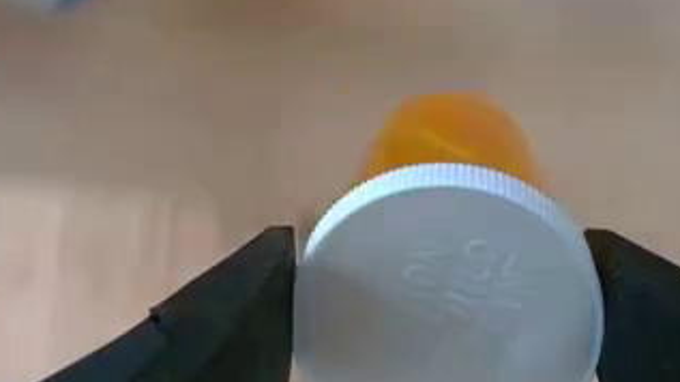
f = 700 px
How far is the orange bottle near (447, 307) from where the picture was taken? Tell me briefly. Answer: About 0.092 metres.
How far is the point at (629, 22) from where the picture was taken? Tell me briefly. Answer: About 0.207 metres.
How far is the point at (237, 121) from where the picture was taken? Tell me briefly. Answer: About 0.232 metres.
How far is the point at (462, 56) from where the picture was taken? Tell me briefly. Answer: About 0.218 metres.
